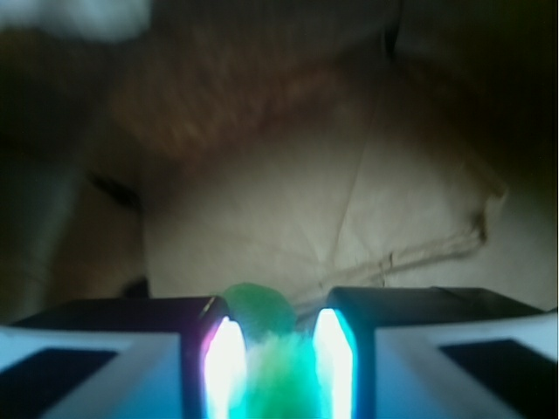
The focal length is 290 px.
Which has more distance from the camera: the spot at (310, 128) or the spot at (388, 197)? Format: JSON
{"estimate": "spot at (310, 128)"}
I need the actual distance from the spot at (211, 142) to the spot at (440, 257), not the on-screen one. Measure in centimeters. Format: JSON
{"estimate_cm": 11.8}
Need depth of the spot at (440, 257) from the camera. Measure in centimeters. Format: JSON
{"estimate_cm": 11.2}
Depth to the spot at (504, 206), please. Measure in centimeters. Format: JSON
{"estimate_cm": 10.9}
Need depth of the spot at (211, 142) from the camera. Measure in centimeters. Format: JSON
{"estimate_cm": 15.0}
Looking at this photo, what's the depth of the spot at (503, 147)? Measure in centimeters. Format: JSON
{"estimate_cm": 10.9}
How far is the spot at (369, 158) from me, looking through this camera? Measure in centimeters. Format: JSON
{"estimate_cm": 13.0}
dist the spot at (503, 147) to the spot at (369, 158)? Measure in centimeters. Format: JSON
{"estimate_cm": 5.4}
